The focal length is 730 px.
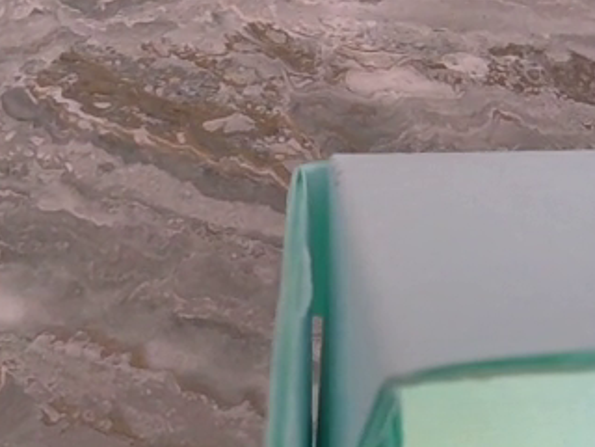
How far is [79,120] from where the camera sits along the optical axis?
23.5 centimetres

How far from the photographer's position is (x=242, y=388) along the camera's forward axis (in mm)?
188

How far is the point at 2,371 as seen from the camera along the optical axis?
18.3 centimetres

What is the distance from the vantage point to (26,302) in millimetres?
195

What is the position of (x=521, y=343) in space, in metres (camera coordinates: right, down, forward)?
(0.019, 0.010, 0.061)

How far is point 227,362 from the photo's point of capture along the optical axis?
19.2cm

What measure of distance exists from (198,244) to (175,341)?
0.032 m

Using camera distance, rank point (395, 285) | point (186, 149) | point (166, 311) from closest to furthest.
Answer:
point (395, 285) → point (166, 311) → point (186, 149)

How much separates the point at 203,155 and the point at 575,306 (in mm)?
178

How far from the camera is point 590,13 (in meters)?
0.302

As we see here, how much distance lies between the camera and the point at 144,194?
0.221 metres

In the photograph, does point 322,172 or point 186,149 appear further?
point 186,149

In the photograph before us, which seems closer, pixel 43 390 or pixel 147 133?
pixel 43 390

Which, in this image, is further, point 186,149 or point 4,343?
point 186,149

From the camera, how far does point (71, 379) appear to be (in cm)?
18.4

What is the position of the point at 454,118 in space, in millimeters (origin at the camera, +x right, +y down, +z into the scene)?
(55, -36, 257)

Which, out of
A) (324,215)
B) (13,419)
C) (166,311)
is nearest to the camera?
(324,215)

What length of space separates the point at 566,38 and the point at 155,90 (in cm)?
16.1

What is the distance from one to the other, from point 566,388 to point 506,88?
0.196 metres

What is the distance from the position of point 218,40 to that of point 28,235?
0.331 ft

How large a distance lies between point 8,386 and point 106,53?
123 mm

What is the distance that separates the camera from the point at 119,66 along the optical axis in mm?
251

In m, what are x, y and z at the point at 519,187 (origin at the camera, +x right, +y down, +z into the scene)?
(0.026, -0.004, 0.087)
